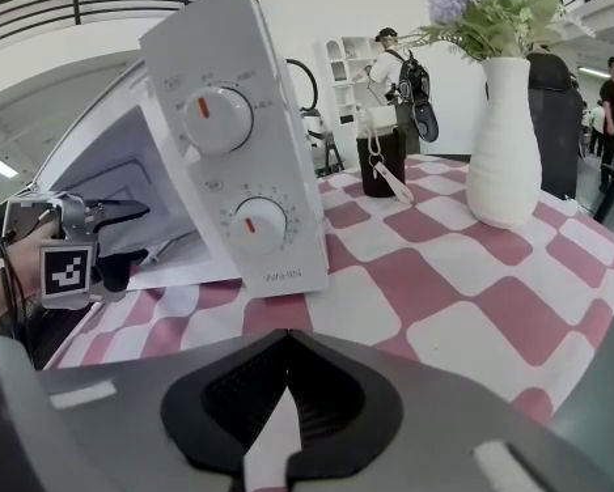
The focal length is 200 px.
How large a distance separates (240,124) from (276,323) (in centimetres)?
16.7

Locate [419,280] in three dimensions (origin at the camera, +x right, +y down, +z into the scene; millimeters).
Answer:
(111, 34, 183)

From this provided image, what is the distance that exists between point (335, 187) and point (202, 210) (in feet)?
1.038

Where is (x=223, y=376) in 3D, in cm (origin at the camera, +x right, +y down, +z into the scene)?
(-3.0, 4.8, 6.2)

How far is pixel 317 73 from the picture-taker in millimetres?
2052

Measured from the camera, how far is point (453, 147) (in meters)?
2.205

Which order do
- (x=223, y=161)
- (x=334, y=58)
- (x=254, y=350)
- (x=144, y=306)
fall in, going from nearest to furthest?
(x=254, y=350)
(x=223, y=161)
(x=144, y=306)
(x=334, y=58)

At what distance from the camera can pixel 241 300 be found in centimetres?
21.8

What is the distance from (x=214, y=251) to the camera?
0.203 meters

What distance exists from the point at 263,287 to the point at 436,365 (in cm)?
15.8

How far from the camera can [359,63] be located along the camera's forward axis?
1.840 metres

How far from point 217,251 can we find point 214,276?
4.4cm

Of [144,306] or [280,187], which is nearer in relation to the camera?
[280,187]

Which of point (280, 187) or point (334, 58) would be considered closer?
point (280, 187)

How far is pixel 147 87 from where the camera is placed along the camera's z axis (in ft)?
0.346

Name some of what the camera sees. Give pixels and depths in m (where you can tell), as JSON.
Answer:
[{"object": "white vase", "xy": [503, 139]}, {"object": "control knobs", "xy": [219, 119], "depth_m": 0.089}]

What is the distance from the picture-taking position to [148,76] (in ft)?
0.329

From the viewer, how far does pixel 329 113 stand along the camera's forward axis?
2.283 m
